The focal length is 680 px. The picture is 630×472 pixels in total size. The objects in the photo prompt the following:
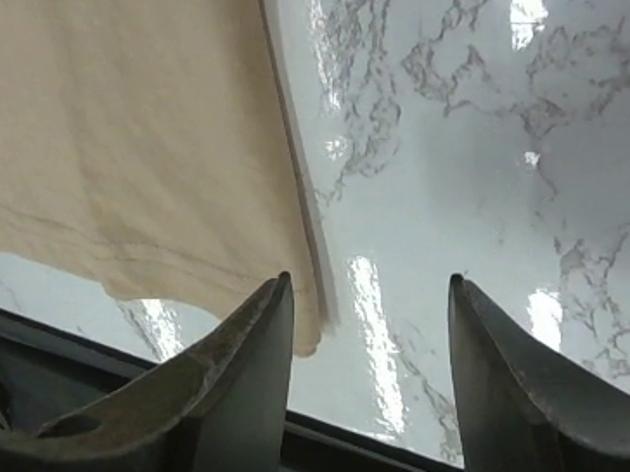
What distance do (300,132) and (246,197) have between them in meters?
0.036

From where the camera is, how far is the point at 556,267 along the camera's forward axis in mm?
161

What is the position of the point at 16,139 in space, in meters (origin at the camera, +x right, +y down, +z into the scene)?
(-0.118, -0.039, 0.277)

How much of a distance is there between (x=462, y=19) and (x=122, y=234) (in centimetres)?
17.0

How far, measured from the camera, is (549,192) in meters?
0.151

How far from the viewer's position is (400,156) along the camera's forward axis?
17.1 cm

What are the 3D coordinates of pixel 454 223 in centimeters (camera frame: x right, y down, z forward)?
(3.6, -0.3, 17.2)

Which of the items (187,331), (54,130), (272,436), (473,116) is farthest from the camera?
(187,331)

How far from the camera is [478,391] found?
0.106m

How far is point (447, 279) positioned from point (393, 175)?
3.3 cm

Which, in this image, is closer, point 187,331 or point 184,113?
point 184,113

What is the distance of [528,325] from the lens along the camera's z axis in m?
0.176

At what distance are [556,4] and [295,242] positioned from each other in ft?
0.352

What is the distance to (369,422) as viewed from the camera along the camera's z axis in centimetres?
24.2

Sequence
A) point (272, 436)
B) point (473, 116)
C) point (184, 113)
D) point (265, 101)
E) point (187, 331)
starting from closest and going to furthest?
point (272, 436), point (473, 116), point (265, 101), point (184, 113), point (187, 331)

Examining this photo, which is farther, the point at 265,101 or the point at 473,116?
the point at 265,101

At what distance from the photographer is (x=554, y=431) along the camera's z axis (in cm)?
6.8

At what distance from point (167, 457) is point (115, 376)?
0.978 ft

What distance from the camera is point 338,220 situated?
0.196 meters

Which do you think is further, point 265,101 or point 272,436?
point 265,101

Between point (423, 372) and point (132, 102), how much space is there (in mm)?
126

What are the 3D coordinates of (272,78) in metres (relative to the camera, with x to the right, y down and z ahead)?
(-0.011, -0.042, 0.181)

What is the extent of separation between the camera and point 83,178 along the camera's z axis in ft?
0.861
